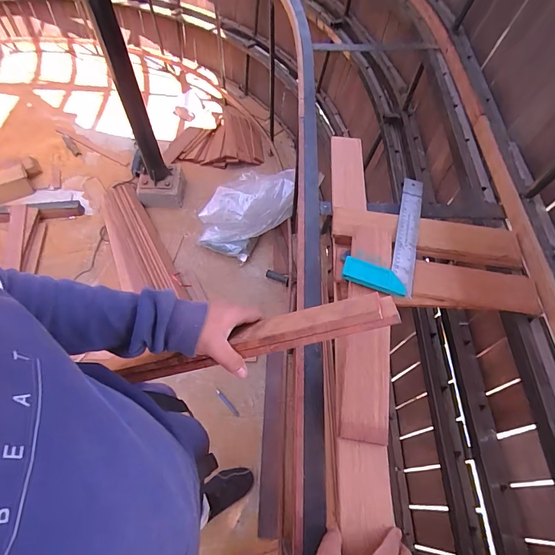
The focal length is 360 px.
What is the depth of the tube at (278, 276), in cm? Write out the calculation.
Opposite edges: (265, 272), (288, 281)
Actual size ≈ 10.5 cm
Size in the image = √((288 - 265)² + (281 - 272)²) = 25 px
Depth = focal length × actual size / size in the image = 360 × 10.5 / 25 = 151.2 cm
